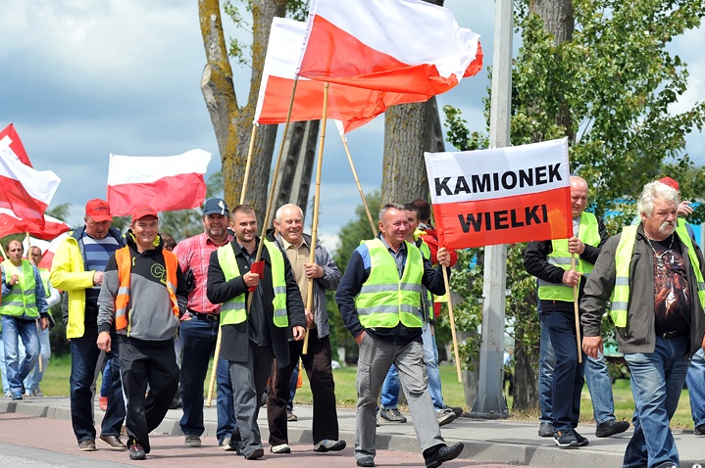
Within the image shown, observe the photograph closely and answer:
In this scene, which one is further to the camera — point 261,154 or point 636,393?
point 261,154

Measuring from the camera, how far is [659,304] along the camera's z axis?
27.0 feet

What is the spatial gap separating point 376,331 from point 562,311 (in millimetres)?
1672

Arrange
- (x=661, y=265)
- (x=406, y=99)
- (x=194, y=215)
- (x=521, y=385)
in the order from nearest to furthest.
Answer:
(x=661, y=265) → (x=406, y=99) → (x=521, y=385) → (x=194, y=215)

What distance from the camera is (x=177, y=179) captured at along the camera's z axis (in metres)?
16.2

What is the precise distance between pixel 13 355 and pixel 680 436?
33.2 feet

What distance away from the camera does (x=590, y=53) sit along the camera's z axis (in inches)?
681

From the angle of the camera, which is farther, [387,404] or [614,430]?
[387,404]

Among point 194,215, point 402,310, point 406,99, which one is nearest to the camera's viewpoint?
point 402,310

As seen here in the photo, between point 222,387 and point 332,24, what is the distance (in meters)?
3.31

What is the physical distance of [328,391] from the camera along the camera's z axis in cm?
1075

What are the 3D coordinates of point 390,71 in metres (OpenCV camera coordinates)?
(0.34, -1.46, 11.32)

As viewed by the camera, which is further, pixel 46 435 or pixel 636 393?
pixel 46 435

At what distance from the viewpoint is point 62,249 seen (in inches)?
443

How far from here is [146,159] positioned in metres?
16.2

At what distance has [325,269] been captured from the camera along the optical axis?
443 inches

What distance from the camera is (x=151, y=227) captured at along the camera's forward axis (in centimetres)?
1052

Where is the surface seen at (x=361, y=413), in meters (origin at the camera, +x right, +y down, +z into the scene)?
(0.07, 1.41, 9.92)

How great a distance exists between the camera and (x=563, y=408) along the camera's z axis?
10287 millimetres

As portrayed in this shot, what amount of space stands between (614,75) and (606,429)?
754 centimetres

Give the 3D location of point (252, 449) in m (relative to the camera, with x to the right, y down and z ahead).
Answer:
(-0.82, 1.77, 10.35)

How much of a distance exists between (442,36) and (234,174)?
788cm

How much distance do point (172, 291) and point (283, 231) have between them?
122cm
